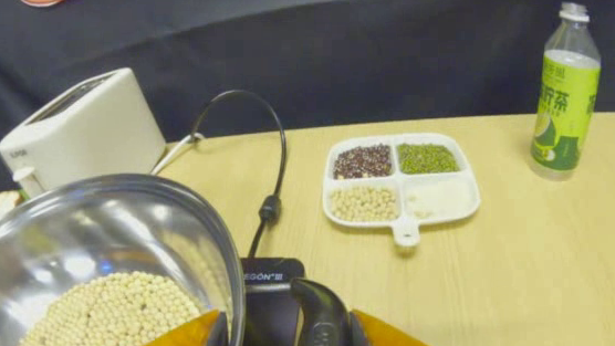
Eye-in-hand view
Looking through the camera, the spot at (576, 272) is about 9 inches away.
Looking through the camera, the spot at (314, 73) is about 23 inches away.
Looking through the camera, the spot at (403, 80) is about 22 inches away.
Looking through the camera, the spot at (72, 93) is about 17 inches away.
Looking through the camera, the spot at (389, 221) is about 12 inches away.
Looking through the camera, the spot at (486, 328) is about 8 inches away.
